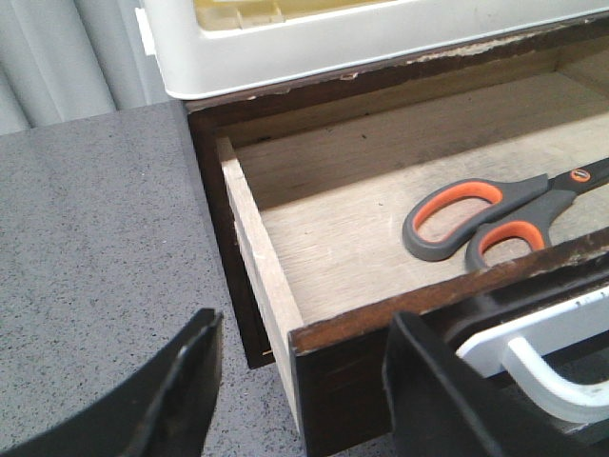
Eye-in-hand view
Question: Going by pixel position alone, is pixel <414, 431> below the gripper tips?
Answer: Yes.

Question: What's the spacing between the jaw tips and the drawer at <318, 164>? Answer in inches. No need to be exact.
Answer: Close to 9 in.

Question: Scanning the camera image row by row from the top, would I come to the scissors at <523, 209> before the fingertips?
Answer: Yes.

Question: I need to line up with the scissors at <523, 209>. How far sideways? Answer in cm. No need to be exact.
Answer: Roughly 13 cm to the right for the scissors at <523, 209>.

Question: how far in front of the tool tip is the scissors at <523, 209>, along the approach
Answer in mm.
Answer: About 158 mm.

